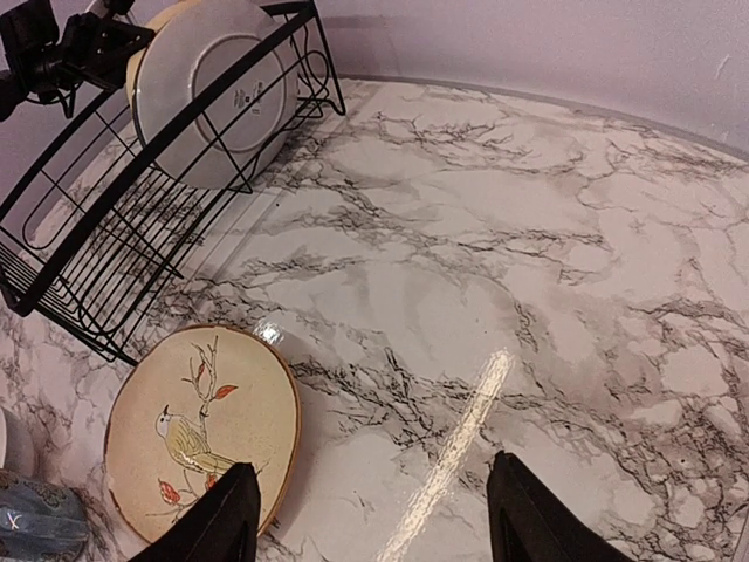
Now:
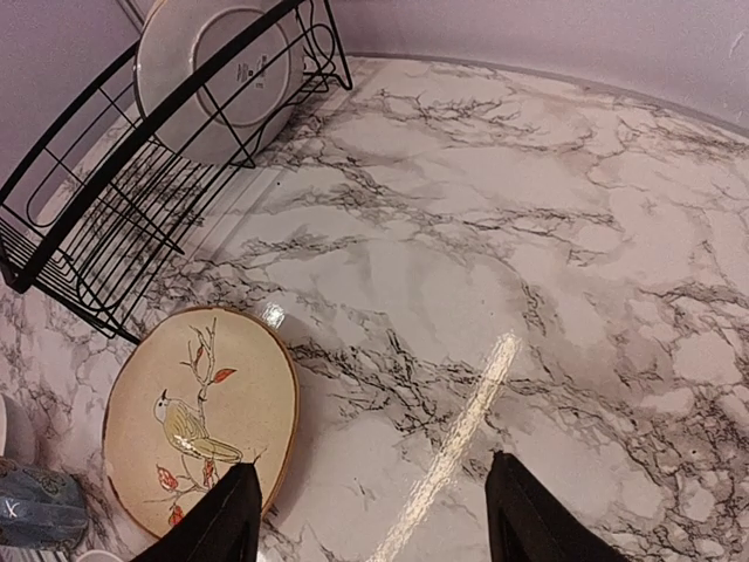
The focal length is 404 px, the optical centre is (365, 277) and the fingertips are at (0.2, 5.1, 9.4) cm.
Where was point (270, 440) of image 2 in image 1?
[272, 455]
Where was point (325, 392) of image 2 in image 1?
[325, 408]
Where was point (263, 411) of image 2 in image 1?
[264, 427]
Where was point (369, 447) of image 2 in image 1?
[368, 461]
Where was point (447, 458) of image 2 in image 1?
[444, 470]
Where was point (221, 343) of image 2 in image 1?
[223, 360]
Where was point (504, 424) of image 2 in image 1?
[499, 437]
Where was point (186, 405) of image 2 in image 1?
[188, 421]
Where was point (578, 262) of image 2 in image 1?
[569, 282]
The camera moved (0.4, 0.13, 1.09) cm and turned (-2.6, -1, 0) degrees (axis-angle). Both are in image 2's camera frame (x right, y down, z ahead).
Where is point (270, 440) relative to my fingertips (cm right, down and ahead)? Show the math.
Match in image 1: (272, 455)
Lens distortion: too large to triangulate
Depth ≈ 26.0 cm
Right of the camera ≈ -6.6 cm
Down from the camera ≈ 11.3 cm
From the fingertips = (right, down, depth) - fingertips = (-6.6, 11.3, 26.0) - (0.2, 5.1, 9.4) = (-6.8, 6.2, 16.6) cm
Between the fingers? no
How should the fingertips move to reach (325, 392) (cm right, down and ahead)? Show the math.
Match in image 1: (325, 408)
Lens distortion: small
Corrected for the turn = (325, 408) rotated by (2.6, 1, 0) degrees = (333, 388)
Disparity in x = 333 - 325 = 8 px, too small to triangulate
Depth ≈ 28.2 cm
Right of the camera ≈ -2.9 cm
Down from the camera ≈ 8.3 cm
From the fingertips = (right, down, depth) - fingertips = (-2.9, 8.3, 28.2) - (0.2, 5.1, 9.4) = (-3.1, 3.2, 18.8) cm
Between the fingers? no
